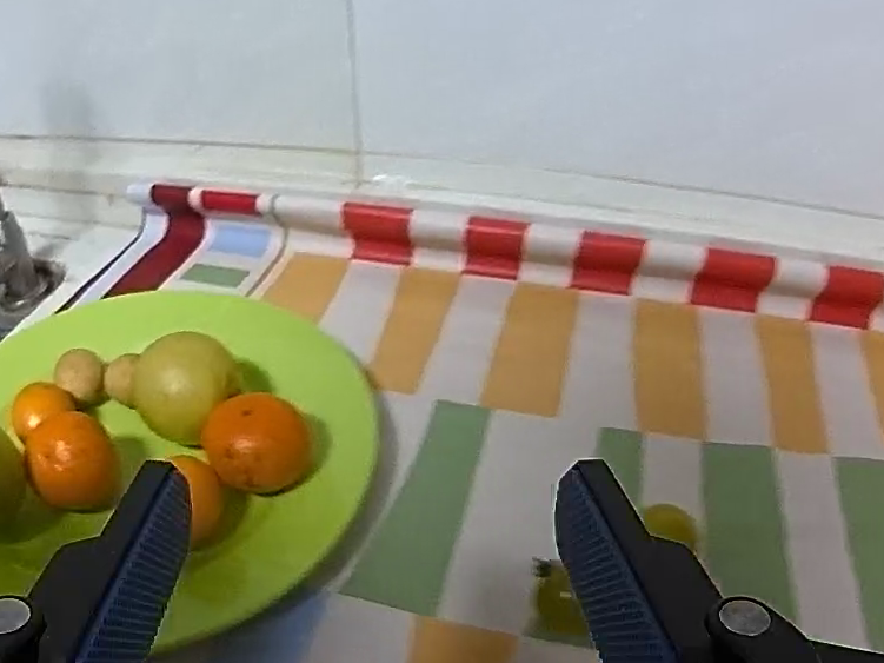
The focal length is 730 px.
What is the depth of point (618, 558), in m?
0.089
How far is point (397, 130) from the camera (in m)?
0.422
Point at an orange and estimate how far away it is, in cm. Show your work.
Position in the image: (254, 436)
Edges: (208, 459), (307, 426)
Span in the image = √((307 - 208)² + (459 - 426)²) = 104 px
True span ≈ 4.1 cm
Distance from the camera = focal length · true span / span in the image = 730 · 4.1 / 104 = 28.8 cm
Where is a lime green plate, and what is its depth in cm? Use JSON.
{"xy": [274, 543], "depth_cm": 25.8}
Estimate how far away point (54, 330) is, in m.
0.367
